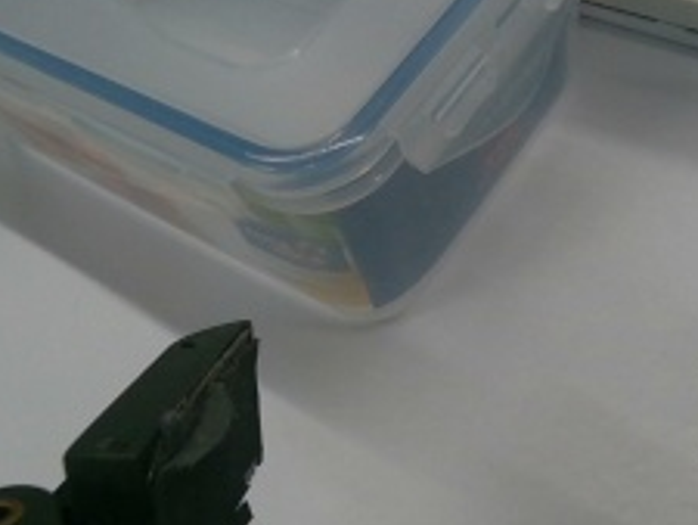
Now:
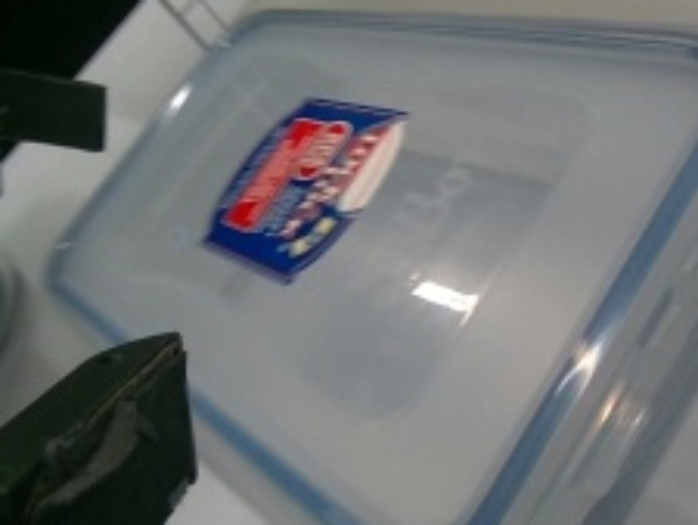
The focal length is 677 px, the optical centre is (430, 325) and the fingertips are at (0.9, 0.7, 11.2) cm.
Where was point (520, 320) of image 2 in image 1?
out of view
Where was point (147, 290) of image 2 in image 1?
out of view
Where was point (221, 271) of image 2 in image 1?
out of view
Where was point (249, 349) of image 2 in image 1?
[118, 19]
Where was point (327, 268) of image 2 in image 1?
out of view
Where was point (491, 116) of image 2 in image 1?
out of view
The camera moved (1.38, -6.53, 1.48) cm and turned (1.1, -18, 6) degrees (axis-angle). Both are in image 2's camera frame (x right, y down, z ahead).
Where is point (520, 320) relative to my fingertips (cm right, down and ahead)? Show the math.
In image 1: out of view, so can't triangulate
Depth by eye ≈ 11.9 cm
Right of the camera = (x - centre x) * depth / focal length = (520 - 430) * 11.9 / 677 = 1.6 cm
Down from the camera = (y - centre y) * depth / focal length = (320 - 325) * 11.9 / 677 = -0.1 cm
Offset = (right, down, depth) - fingertips = (1.6, -0.1, 11.9) - (0.9, 0.7, 11.2) = (0.7, -0.8, 0.7) cm
Between the fingers? maybe
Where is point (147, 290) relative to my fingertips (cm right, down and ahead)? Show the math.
In image 1: out of view, so can't triangulate
Depth by eye ≈ 18.2 cm
Right of the camera = (x - centre x) * depth / focal length = (147 - 430) * 18.2 / 677 = -7.6 cm
Down from the camera = (y - centre y) * depth / focal length = (290 - 325) * 18.2 / 677 = -0.9 cm
Offset = (right, down, depth) - fingertips = (-7.6, -0.9, 18.2) - (0.9, 0.7, 11.2) = (-8.5, -1.6, 7.0) cm
Between the fingers? no
